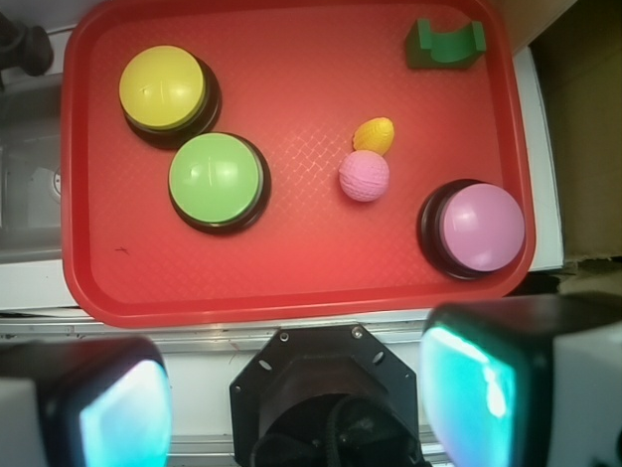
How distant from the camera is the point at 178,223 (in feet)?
0.93

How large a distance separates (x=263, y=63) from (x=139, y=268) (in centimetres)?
21.9

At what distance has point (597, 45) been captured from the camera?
0.26 metres

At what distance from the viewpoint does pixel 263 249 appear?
0.29 m

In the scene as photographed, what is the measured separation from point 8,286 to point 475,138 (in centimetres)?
46.5

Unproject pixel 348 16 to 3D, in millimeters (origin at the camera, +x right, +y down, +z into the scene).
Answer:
(36, -207, 307)

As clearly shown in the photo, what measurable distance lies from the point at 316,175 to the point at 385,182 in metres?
0.06

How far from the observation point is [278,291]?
11.27 inches

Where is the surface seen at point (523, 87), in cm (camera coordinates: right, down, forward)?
(21.2, -14.5, 32.0)

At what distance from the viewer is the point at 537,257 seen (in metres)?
0.31

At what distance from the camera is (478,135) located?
30.6 centimetres

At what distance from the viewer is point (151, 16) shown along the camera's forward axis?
0.29m

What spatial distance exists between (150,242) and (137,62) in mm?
153

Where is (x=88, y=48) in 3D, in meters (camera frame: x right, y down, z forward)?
(-0.210, -0.177, 0.285)

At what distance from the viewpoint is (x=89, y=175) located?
0.929 ft

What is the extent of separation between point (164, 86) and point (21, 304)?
0.24 m

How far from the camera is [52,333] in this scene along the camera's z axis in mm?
280
